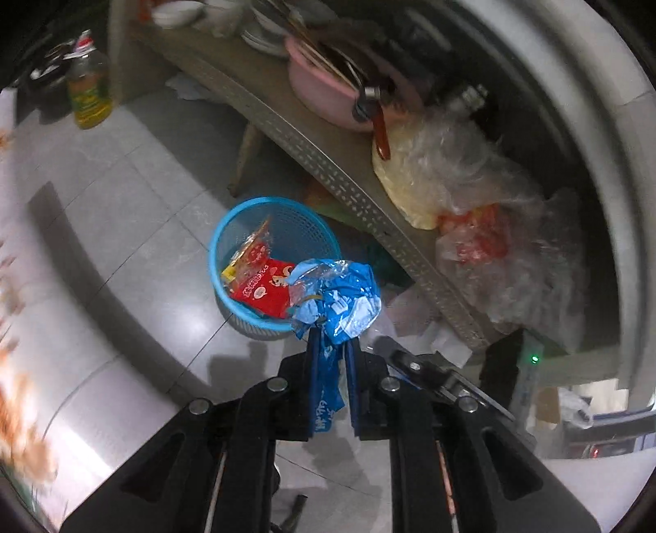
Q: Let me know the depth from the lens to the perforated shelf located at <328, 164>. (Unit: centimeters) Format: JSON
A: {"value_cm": 37}
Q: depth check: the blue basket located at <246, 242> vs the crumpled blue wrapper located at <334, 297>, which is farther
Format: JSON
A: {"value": "blue basket"}
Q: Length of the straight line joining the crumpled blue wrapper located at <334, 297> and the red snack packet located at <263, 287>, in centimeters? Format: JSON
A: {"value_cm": 48}
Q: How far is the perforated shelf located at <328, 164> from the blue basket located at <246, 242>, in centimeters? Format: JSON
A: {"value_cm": 23}
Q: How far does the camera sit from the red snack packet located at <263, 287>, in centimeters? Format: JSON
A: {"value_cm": 57}
